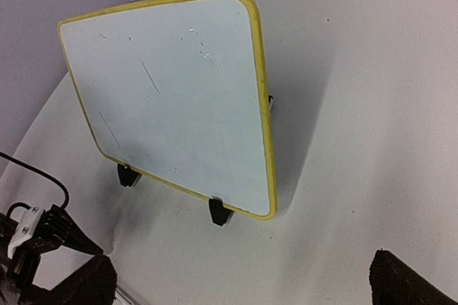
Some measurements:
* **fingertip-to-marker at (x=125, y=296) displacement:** 14.6 cm left; 23.8 cm down; 11.5 cm forward.
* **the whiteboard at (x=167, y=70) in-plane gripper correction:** 6.7 cm left; 1.8 cm up.
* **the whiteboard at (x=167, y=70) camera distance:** 25.0 cm.
